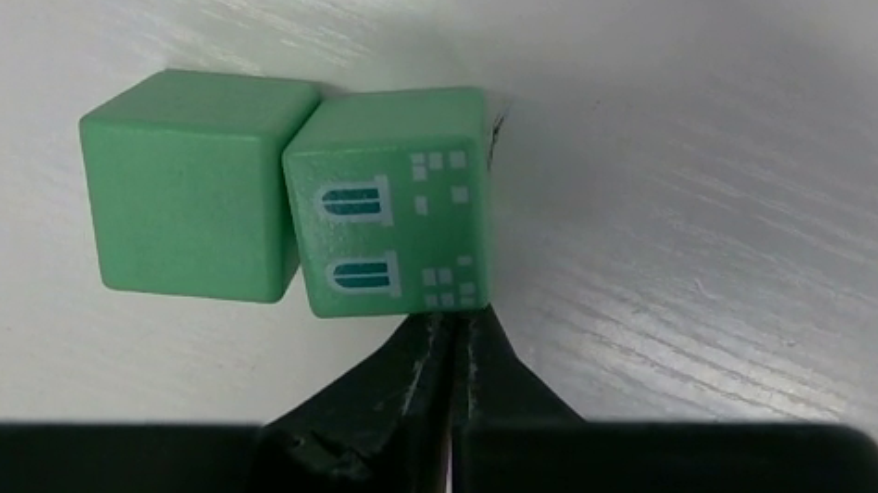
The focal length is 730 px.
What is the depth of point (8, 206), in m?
0.144
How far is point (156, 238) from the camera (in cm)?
11.2
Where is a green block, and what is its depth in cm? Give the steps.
Location: (184, 149)
Endpoints: (87, 175), (284, 191)
Span in the image = sqrt((284 - 87)^2 + (191 - 175)^2) = 198 px
Actual span ≈ 2.9 cm
Depth = focal length * actual span / span in the image = 730 * 2.9 / 198 = 10.7 cm
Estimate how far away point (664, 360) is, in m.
0.156
